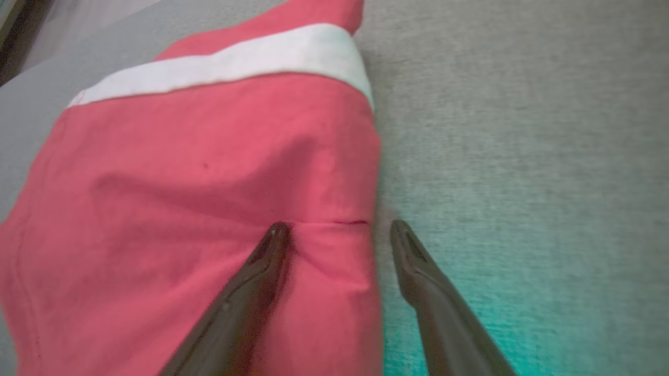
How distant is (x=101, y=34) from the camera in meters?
0.26

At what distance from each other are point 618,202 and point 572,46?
64 millimetres

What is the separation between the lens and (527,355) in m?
0.08

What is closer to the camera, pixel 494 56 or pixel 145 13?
pixel 494 56

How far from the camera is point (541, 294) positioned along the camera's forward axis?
0.08 meters

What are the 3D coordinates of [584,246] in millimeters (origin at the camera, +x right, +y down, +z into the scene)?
(78, 12, 78)

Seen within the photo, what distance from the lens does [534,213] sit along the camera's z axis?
0.08 m

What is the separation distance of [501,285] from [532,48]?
0.313 feet

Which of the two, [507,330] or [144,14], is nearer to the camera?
[507,330]

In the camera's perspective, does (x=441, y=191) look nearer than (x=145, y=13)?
Yes

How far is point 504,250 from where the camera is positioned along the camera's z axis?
0.09m

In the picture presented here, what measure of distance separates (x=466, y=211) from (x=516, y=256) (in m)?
0.02

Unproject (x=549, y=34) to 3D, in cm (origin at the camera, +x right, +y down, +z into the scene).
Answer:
(8.7, -7.1, 9.9)

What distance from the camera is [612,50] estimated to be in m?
0.09

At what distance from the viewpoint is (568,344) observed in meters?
0.08

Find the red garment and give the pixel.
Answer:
(198, 172)

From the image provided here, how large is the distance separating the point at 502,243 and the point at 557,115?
0.172 ft

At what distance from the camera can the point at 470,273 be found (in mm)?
87
